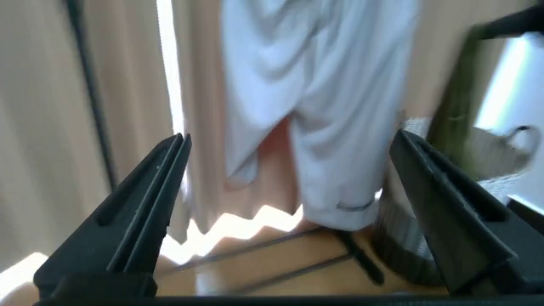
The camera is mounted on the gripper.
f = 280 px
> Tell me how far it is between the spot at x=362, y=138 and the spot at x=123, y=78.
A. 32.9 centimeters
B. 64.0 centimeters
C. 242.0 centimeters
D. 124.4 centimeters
B. 64.0 centimeters
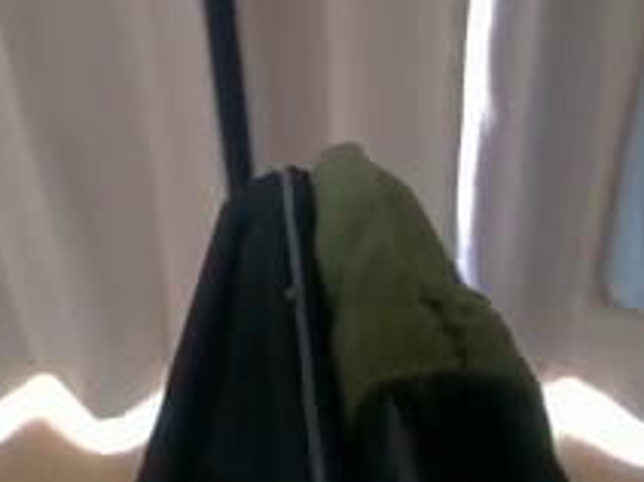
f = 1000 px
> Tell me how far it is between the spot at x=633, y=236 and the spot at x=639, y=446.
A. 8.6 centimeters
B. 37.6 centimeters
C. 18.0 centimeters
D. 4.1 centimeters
B. 37.6 centimeters
